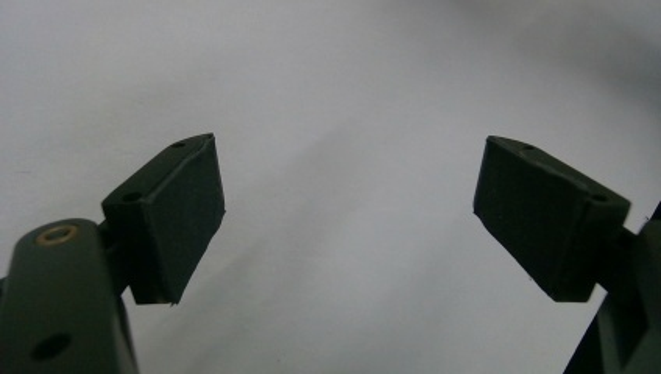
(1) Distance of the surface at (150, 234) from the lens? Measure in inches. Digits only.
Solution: 2.8
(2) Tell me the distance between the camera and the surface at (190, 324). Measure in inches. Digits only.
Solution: 5.4
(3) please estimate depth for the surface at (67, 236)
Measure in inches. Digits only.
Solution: 2.7
